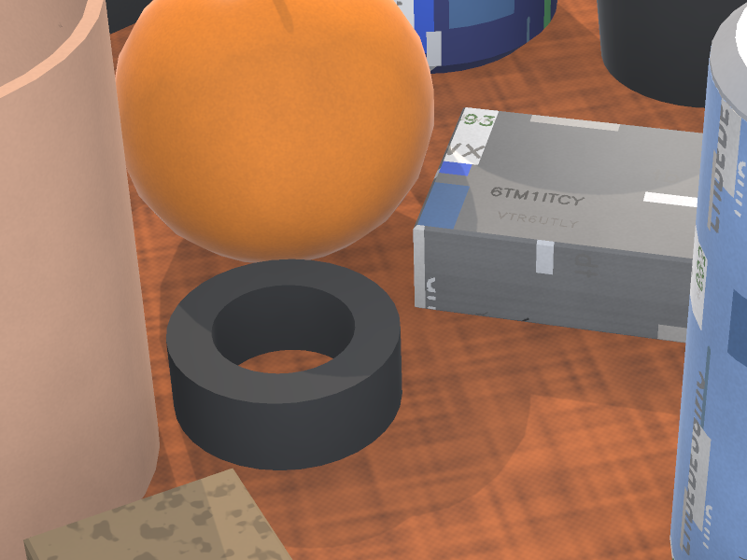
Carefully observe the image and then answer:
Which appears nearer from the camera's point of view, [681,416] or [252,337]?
[681,416]

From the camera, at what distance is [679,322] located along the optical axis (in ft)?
1.518

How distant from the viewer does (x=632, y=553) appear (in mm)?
412

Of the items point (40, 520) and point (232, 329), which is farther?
point (232, 329)

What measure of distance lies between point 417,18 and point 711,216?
0.218 metres

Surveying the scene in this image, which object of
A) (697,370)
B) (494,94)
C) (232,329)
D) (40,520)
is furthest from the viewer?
(494,94)

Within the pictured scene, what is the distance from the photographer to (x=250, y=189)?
0.455 metres

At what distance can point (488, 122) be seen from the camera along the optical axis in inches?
19.72

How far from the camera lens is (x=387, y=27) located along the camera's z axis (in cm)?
46.7

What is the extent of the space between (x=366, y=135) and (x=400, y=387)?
0.191ft

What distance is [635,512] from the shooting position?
0.422 m

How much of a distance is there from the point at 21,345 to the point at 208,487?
0.044 m

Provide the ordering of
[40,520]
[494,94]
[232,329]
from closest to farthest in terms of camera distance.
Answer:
[40,520] → [232,329] → [494,94]

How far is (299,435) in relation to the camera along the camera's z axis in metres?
0.430

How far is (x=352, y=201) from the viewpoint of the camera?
1.522ft

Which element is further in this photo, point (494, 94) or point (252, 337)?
point (494, 94)

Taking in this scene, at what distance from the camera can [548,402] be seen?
451 millimetres

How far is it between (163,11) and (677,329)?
0.141m

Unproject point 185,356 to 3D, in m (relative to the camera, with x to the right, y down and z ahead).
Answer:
(-0.041, 0.017, 0.438)

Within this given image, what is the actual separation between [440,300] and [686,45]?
0.113 meters

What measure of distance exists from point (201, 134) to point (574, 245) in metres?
0.089

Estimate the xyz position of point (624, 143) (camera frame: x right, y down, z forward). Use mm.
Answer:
(62, -34, 492)

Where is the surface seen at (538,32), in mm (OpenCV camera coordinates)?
(47, -71, 572)
